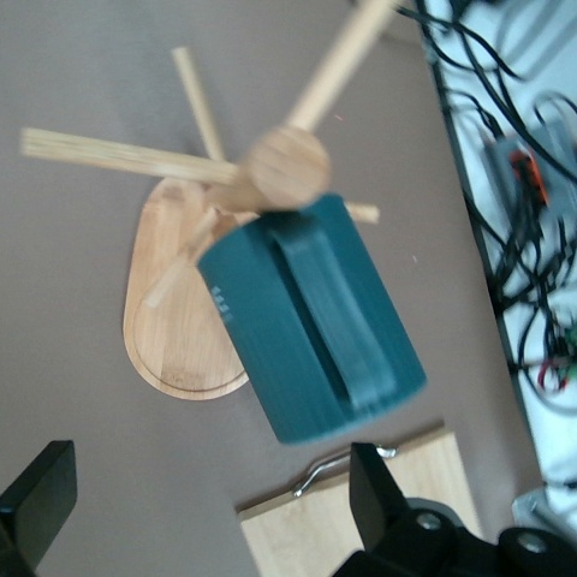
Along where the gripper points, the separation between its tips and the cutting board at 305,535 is 29.5 centimetres.
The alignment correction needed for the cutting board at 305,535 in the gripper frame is 7.6 centimetres to the right and 21.3 centimetres down.
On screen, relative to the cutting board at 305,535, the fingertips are higher.
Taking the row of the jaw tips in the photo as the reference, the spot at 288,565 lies below it.
